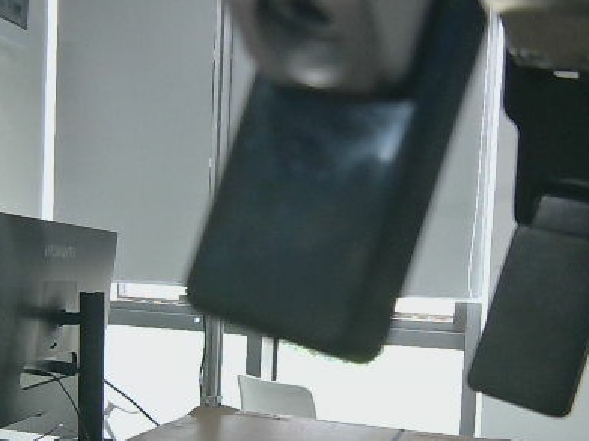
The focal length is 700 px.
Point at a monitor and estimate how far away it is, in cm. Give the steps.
Location: (17, 276)
Endpoints: (13, 426), (34, 218)
Span in the image = √((34 - 13)² + (426 - 218)²) = 209 px
Real span ≈ 31.8 cm
Distance = focal length × real span / span in the image = 700 × 31.8 / 209 = 106.5 cm
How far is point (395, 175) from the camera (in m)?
0.085
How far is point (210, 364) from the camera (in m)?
1.385
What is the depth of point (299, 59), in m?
0.083
